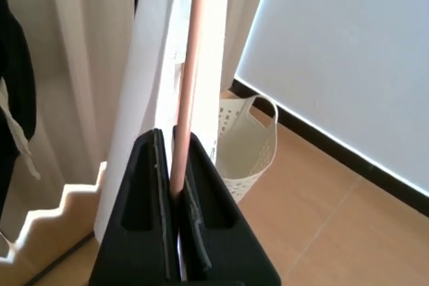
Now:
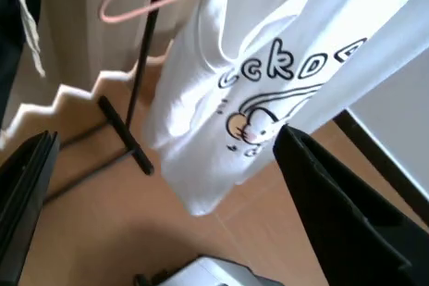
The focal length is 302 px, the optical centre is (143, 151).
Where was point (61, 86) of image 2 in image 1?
[66, 186]
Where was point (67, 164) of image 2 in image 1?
[81, 266]
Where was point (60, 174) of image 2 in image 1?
[75, 279]
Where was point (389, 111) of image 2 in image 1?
[400, 148]
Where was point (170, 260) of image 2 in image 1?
out of view
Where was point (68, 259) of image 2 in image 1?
out of view
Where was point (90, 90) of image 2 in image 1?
[94, 183]
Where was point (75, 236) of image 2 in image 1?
out of view
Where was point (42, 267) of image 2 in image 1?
out of view
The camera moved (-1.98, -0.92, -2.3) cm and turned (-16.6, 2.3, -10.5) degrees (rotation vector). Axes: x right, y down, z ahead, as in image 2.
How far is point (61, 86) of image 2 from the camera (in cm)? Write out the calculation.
Match in image 1: (66, 186)
Lens distortion: small
Corrected for the turn = (66, 186) rotated by (16.6, -2.3, 10.5) degrees = (55, 82)
Shift in x = 55 - 61 = -6 px, too small to triangulate
Depth ≈ 120.9 cm
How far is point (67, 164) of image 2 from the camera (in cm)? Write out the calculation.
Match in image 1: (81, 266)
Lens distortion: small
Corrected for the turn = (81, 266) rotated by (16.6, -2.3, 10.5) degrees = (61, 161)
Shift in x = 61 - 67 = -6 px, too small to triangulate
Depth ≈ 123.2 cm
